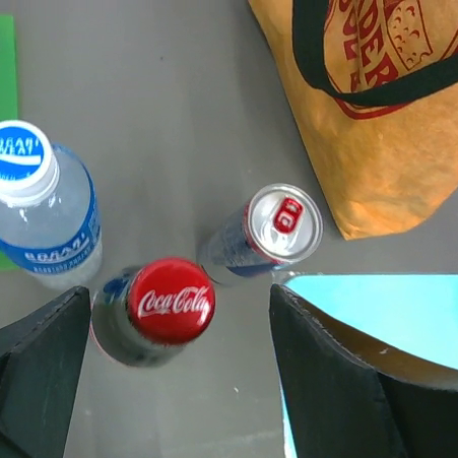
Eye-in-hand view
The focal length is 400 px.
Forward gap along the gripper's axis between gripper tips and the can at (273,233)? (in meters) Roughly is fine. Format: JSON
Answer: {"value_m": 0.09}
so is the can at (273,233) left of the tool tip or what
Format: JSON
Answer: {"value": false}
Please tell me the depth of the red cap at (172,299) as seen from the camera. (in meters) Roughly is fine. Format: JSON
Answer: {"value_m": 0.12}
